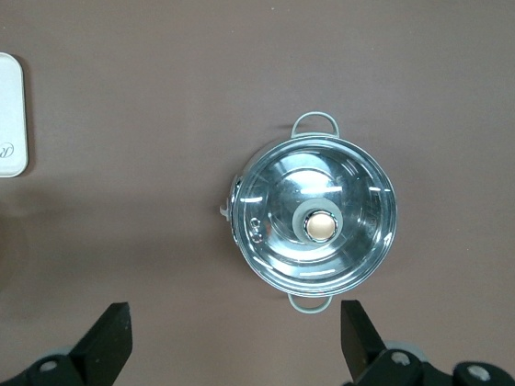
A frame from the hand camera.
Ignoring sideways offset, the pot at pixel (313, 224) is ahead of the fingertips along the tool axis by 31 centimetres.
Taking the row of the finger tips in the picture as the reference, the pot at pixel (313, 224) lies above it.
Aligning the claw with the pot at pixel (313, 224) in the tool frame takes 9 centimetres to the right and 4 centimetres down.
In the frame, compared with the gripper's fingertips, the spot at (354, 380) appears lower.
